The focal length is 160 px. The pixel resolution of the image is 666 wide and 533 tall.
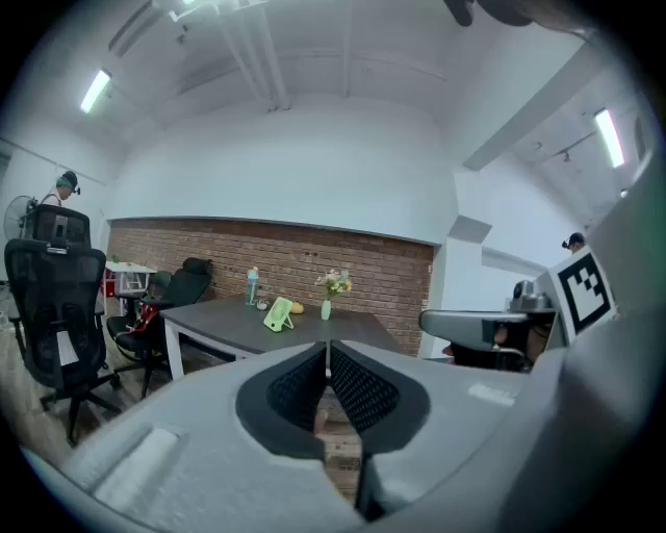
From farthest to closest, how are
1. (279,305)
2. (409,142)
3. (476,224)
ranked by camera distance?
1. (409,142)
2. (476,224)
3. (279,305)

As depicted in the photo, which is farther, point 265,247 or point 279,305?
point 265,247

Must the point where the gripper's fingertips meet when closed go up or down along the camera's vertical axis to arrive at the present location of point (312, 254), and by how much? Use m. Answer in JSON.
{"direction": "up", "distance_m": 0.142}

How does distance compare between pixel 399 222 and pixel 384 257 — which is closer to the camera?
pixel 399 222

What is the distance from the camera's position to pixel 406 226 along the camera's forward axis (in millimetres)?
1217

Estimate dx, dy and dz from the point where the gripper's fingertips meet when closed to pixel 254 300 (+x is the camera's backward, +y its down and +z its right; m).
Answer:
(-0.977, 0.213, -0.582)

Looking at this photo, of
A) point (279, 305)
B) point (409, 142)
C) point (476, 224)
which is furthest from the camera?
point (409, 142)

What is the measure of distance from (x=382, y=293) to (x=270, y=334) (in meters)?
0.993

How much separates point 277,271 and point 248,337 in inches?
32.61

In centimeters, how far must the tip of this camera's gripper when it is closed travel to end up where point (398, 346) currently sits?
75.2

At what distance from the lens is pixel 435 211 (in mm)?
1216

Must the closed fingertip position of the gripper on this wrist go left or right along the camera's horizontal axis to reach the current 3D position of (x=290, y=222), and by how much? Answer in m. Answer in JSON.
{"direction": "left", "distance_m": 0.342}

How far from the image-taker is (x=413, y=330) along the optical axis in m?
1.305

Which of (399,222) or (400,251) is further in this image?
(400,251)

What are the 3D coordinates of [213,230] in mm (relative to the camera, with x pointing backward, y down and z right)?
(-1396, -356, -1226)

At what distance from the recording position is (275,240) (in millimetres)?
1373

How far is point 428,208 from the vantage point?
1218 millimetres

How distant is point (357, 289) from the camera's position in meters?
1.334

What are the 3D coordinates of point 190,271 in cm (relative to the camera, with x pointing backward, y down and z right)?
(-122.6, 6.4, -136.5)

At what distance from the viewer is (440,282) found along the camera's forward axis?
117.6 centimetres

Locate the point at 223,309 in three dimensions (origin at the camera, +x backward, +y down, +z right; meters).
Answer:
(-0.828, 0.276, -0.660)

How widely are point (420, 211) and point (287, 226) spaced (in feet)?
3.903

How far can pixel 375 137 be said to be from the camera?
4.110ft

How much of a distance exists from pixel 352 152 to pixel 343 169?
208 mm

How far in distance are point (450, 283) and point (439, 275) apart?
0.380 feet

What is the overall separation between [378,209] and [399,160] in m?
0.569

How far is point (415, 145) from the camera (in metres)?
1.243
